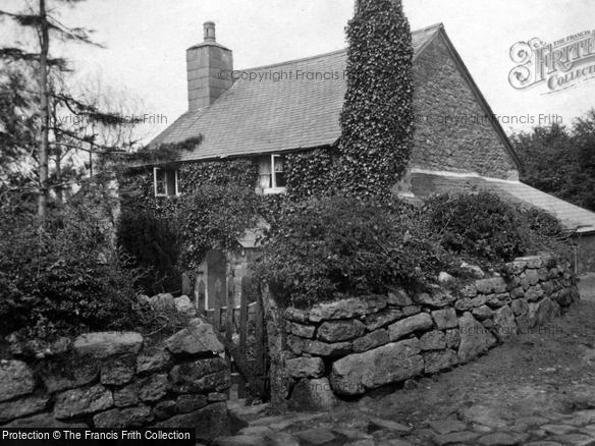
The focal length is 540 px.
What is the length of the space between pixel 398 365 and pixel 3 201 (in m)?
5.30

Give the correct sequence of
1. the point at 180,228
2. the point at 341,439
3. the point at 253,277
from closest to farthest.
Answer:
the point at 341,439 → the point at 253,277 → the point at 180,228

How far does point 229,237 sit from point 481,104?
10.8 metres

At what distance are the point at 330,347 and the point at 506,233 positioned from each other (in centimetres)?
462

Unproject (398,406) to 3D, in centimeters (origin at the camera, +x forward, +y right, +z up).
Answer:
(591, 111, -201)

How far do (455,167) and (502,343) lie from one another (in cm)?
1107

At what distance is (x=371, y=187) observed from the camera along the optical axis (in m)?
14.8

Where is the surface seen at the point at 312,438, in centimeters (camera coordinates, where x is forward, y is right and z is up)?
(499, 14, -199)

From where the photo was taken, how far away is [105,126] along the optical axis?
361 inches

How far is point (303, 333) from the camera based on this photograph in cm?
626

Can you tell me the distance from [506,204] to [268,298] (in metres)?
5.28

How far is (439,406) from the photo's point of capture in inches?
230

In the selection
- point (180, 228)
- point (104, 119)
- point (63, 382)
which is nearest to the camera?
point (63, 382)

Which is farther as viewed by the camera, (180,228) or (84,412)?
(180,228)

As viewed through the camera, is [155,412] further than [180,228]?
No

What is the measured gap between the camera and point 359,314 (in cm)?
629

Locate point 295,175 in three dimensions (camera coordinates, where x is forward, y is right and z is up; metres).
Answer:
(15.67, -0.05, 1.38)

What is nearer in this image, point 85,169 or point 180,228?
point 85,169

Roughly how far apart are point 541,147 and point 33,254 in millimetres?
36088

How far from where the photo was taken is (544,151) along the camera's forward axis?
32923mm

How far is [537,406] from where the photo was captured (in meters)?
5.65

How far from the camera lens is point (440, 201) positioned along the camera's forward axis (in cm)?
960

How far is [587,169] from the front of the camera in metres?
27.8
